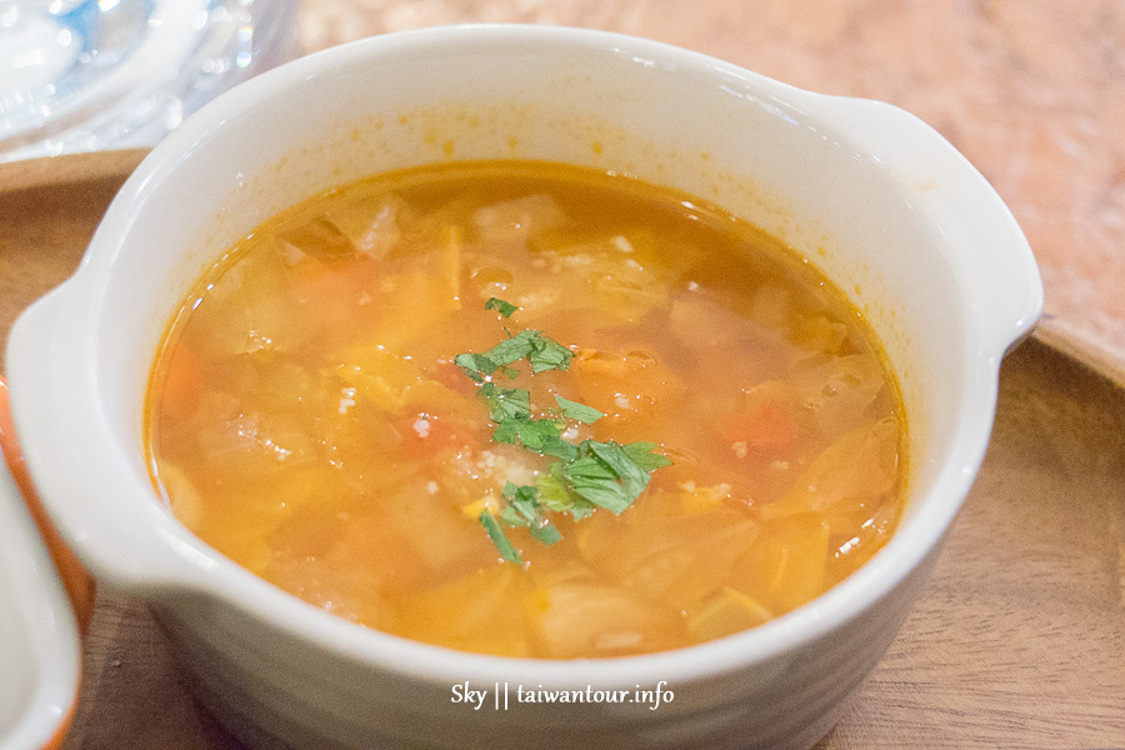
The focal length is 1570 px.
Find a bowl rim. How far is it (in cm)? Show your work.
Position in the image: (459, 661)
Endpoints: (9, 354), (969, 474)
Size in the image = √((969 − 9)² + (474 − 354)²) = 967 px
Physical size ≈ 12.2 cm
Depth = focal length × physical size ÷ size in the image = 1570 × 12.2 ÷ 967 = 19.8 cm
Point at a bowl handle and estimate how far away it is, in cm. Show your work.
Position in the image: (951, 211)
Endpoints: (861, 99), (1034, 324)
Size in the image = √((1034 − 861)² + (324 − 99)²) = 284 px
Physical size ≈ 4.3 cm
Depth = focal length × physical size ÷ size in the image = 1570 × 4.3 ÷ 284 = 23.8 cm
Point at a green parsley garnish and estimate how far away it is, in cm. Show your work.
Position in the image: (571, 463)
Endpoints: (486, 303), (586, 515)
Size in the image = √((586 − 486)² + (515 − 303)²) = 234 px
Physical size ≈ 3.6 cm
Depth = focal length × physical size ÷ size in the image = 1570 × 3.6 ÷ 234 = 24.2 cm
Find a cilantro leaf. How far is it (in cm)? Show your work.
Position in the image: (620, 466)
Endpoints: (593, 440), (644, 490)
Size in the image = √((644 − 593)² + (490 − 440)²) = 71 px
Physical size ≈ 1.1 cm
Depth = focal length × physical size ÷ size in the image = 1570 × 1.1 ÷ 71 = 24.3 cm
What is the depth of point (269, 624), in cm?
18.9
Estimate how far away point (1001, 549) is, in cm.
25.8
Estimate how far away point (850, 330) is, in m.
0.270
